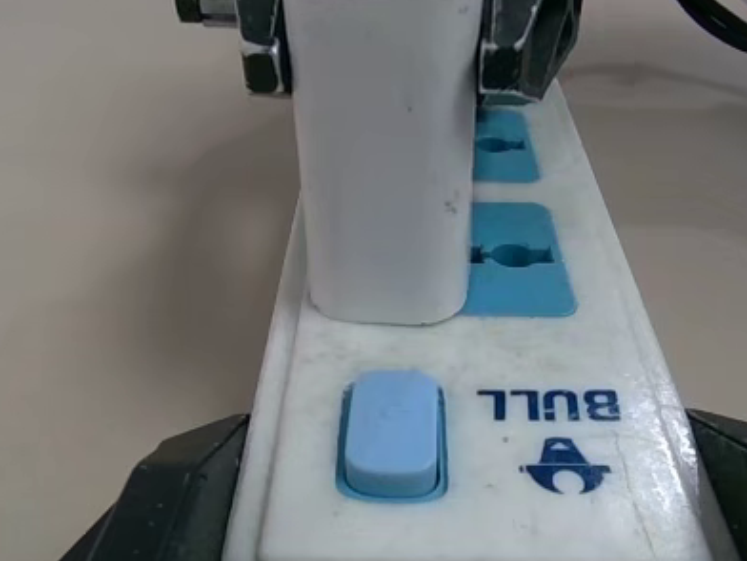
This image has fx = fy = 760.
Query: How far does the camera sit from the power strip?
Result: Maybe 3.4 inches.
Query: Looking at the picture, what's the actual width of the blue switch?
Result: roughly 0.5 inches
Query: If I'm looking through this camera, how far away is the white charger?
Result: The camera is 3.4 inches from the white charger.
